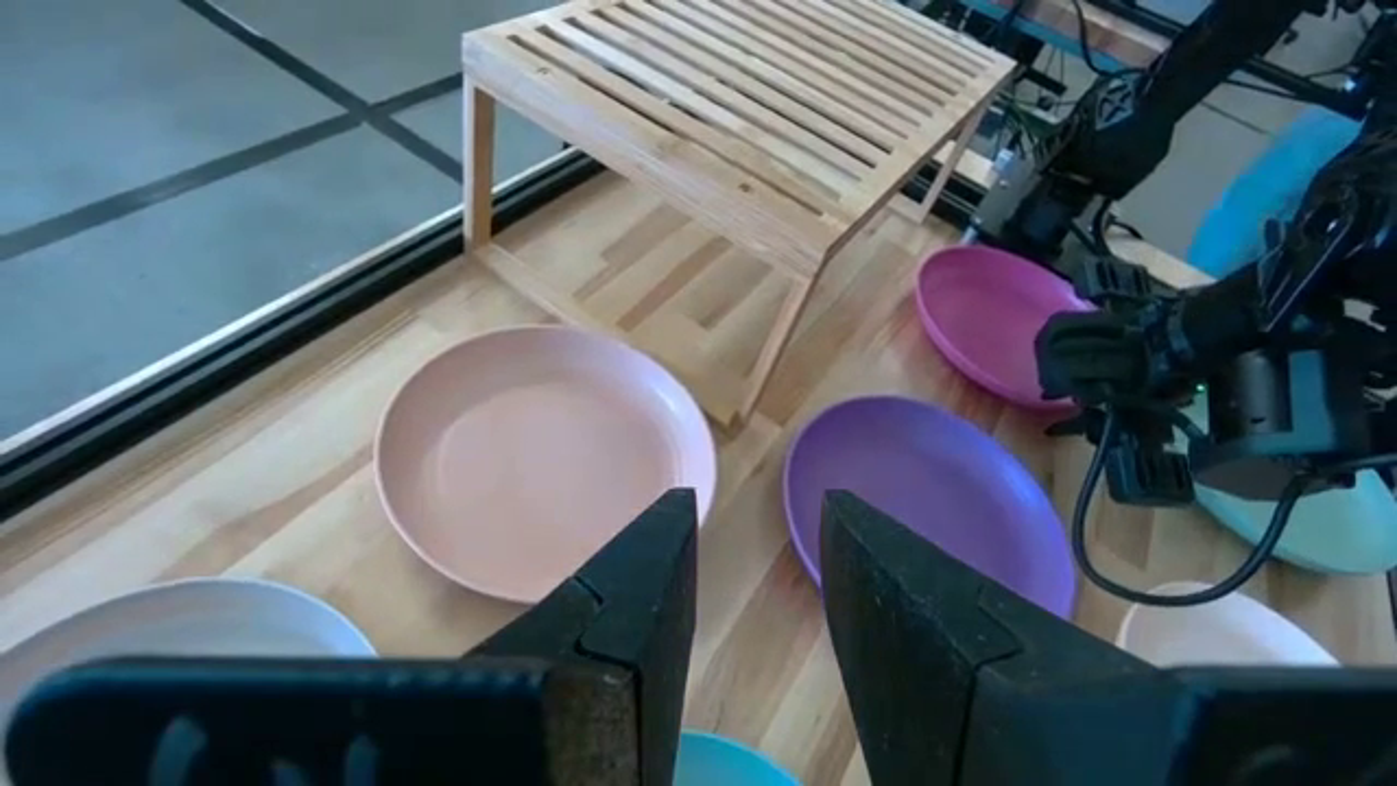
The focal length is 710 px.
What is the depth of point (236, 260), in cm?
157.8
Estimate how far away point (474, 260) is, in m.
0.537
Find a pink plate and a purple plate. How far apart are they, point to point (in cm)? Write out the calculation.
Pink plate: at (546, 429), depth ~ 45.7 cm
Purple plate: at (885, 448), depth ~ 50.8 cm
Gap in the image plane ~ 23.2 cm
Depth gap = 50.8 - 45.7 = 5.1 cm
Distance = sqrt(gap in the image plane**2 + depth gap**2) = sqrt(23.2**2 + 5.1**2) = 23.8 cm
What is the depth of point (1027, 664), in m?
0.058
